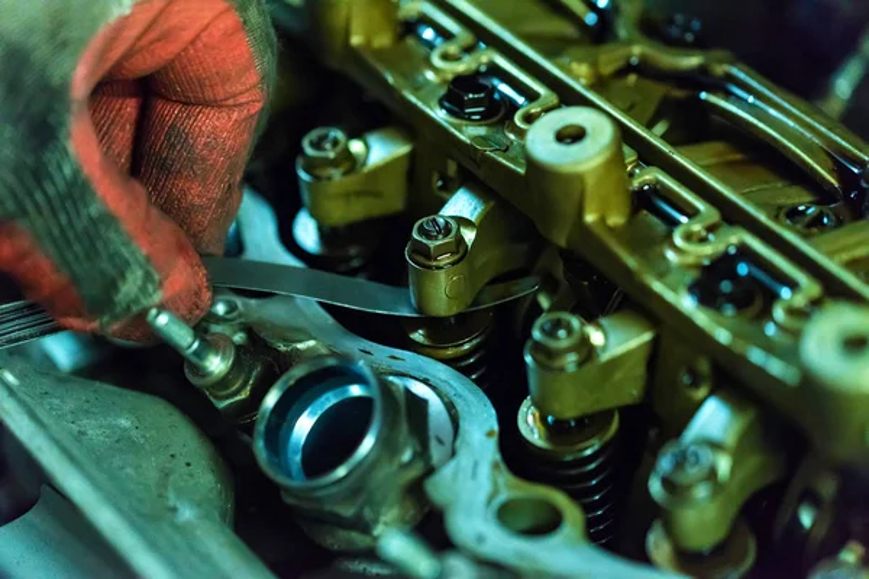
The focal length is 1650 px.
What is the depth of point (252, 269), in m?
0.358
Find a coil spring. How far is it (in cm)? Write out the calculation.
Position in the image: (575, 463)
Endpoints: (529, 398), (616, 530)
Size in the image = sqrt((616 - 529)**2 + (530 - 398)**2) = 158 px
Physical size ~ 3.1 cm
Depth = focal length * physical size / size in the image = 1650 * 3.1 / 158 = 32.4 cm
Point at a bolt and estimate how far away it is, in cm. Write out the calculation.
Position in the image: (187, 342)
Endpoints: (148, 311), (222, 369)
Size in the image = sqrt((222 - 148)**2 + (369 - 311)**2) = 94 px
Physical size ~ 1.8 cm
Depth = focal length * physical size / size in the image = 1650 * 1.8 / 94 = 31.6 cm
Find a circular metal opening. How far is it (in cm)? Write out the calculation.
Position in the image: (319, 423)
Endpoints: (270, 475), (368, 369)
Size in the image = sqrt((368 - 270)**2 + (475 - 369)**2) = 144 px
Physical size ~ 2.7 cm
Depth = focal length * physical size / size in the image = 1650 * 2.7 / 144 = 30.9 cm
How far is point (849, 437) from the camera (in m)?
0.276
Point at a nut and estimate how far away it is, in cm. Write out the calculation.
Position in the image: (436, 241)
Endpoints: (409, 243), (464, 241)
Size in the image = sqrt((464 - 409)**2 + (243 - 241)**2) = 55 px
Physical size ~ 1.1 cm
Depth = focal length * physical size / size in the image = 1650 * 1.1 / 55 = 33.0 cm
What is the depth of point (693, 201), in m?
0.313
